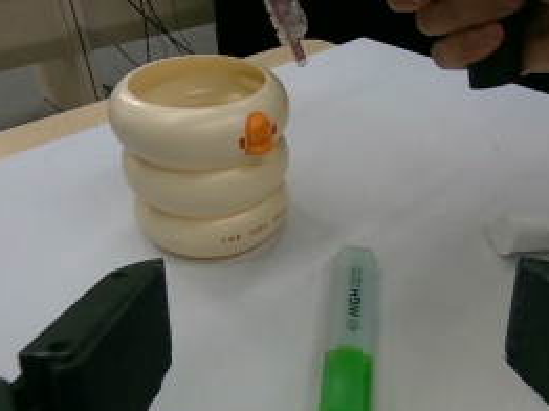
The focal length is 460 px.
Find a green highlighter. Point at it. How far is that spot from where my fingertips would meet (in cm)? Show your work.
Where the fingertips would meet: pixel (342, 282), depth ~ 11.4 cm
Green highlighter: pixel (344, 401), depth ~ 20.8 cm
Ahead = object depth - fingertip depth = 20.8 - 11.4 = 9.4 cm
Right of the fingertips ~ 0.9 cm
Down from the fingertips ~ 6.1 cm
Total distance = sqrt(ahead**2 + right**2 + down**2) = sqrt(9.4**2 + 0.9**2 + 6.1**2) = 11.2 cm
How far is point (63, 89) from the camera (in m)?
1.783
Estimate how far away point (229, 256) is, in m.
0.297
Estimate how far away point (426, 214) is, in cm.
33.7
